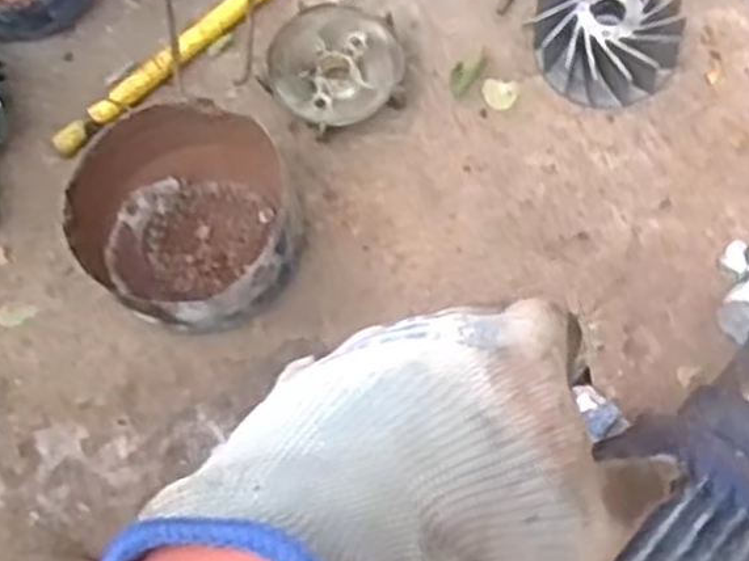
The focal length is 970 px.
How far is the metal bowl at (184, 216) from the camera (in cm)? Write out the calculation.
Endpoints: (62, 216), (303, 216)
Real size ≈ 20.9 cm
Size in the image = 303 - 62 = 241 px
Depth = focal length * real size / size in the image = 970 * 20.9 / 241 = 84.1 cm
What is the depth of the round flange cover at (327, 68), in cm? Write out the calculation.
Endpoints: (264, 68), (406, 68)
Real size ≈ 13.3 cm
Size in the image = 406 - 264 = 142 px
Depth = focal length * real size / size in the image = 970 * 13.3 / 142 = 90.9 cm
